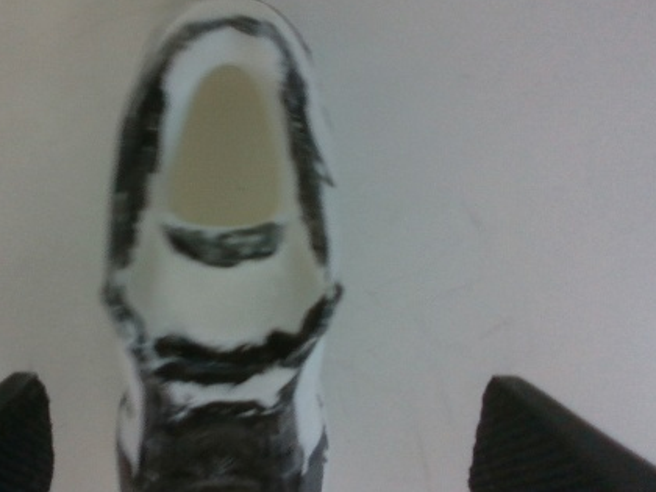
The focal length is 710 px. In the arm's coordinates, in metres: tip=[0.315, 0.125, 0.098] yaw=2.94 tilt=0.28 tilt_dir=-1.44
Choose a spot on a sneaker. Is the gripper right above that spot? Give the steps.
Sneaker: pixel (224, 270)
Where the gripper would land: (268, 377)
Gap right in the picture ≈ -0.009 m
Gap up in the picture ≈ 0.023 m
Picture right, in the arm's axes = (cos(yaw), sin(yaw)) = (cos(2.94), sin(2.94)) = (-0.980, 0.200)
Picture up, in the arm's axes = (-sin(yaw), cos(yaw)) = (-0.200, -0.980)
Move = gap right · picture right + gap up · picture up = -0.009 · (-0.980, 0.200) + 0.023 · (-0.200, -0.980) = (0.004, -0.024) m
Target = tip + move = (0.315, 0.125) + (0.004, -0.024) = (0.319, 0.101) m
Length of the move = √(0.004² + (-0.024)²) = 0.024 m
Lined up (within 0.02 m)? 0.024 ≥ 0.02, so no
